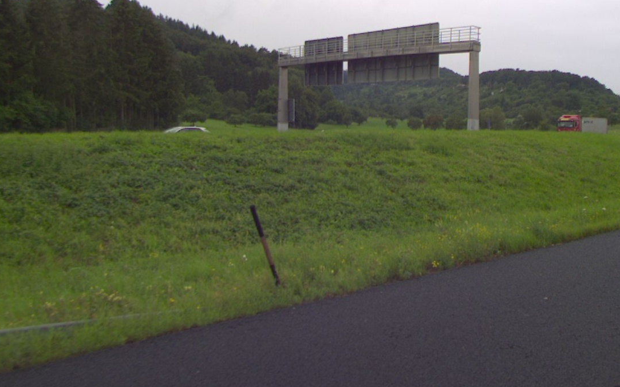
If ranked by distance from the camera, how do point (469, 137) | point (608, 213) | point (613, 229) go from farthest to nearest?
point (469, 137) > point (608, 213) > point (613, 229)

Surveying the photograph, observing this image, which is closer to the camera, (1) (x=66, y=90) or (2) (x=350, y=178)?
(2) (x=350, y=178)

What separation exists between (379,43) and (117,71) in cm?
4448

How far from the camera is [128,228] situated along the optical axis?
28.1ft

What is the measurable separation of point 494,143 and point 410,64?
22526 millimetres

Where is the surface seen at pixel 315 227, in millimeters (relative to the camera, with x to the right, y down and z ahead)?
(97, 539, 9597)

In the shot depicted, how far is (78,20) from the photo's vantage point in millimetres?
72118

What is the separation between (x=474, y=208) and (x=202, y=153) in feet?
21.0

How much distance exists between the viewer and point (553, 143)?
24.2 meters

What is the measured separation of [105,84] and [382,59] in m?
44.7

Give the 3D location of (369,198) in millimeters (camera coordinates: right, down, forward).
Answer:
(1273, 98, 12068)

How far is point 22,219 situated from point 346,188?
6.41 meters

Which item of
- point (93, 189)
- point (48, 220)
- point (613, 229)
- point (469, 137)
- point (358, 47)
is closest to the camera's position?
point (48, 220)

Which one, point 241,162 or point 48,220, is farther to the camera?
point 241,162

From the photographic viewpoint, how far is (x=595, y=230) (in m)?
9.76

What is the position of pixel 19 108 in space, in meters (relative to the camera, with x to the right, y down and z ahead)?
(-31.09, -8.83, 60.64)

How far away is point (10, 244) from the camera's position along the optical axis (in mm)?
7361

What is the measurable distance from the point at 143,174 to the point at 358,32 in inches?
1525

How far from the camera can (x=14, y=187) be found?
349 inches

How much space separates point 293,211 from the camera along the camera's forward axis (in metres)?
10.5

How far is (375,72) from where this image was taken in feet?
149

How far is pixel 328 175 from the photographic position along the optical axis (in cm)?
1269

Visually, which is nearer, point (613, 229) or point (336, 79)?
point (613, 229)
